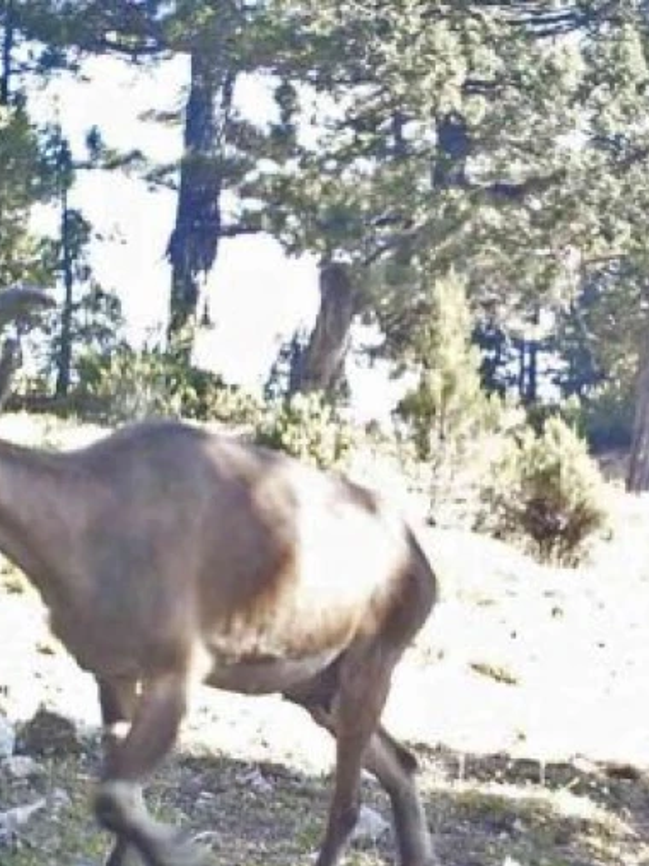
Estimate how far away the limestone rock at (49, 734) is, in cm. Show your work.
Endpoints: (18, 731), (80, 731)
Real size ≈ 28.0 cm
Size in the image = 80 − 18 = 62 px
Focal length ≈ 1740 px
Depth = focal length × real size / size in the image = 1740 × 28.0 / 62 = 785.8 cm
